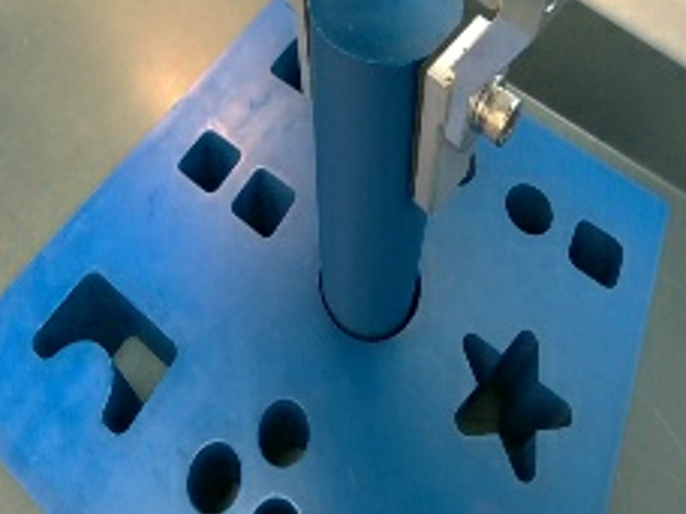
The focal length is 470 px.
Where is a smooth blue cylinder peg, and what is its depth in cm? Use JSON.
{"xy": [377, 13], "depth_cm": 11.6}
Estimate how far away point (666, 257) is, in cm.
27.7
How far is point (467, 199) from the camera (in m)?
0.223
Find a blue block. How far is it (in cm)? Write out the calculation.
Location: (263, 428)
Edges: (31, 267), (629, 392)
Apparent span = sqrt((629 - 31)^2 + (392 - 267)^2) = 611 px
Physical span: about 24.7 cm
Depth = focal length * physical span / apparent span = 470 * 24.7 / 611 = 19.0 cm
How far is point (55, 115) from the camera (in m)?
0.295
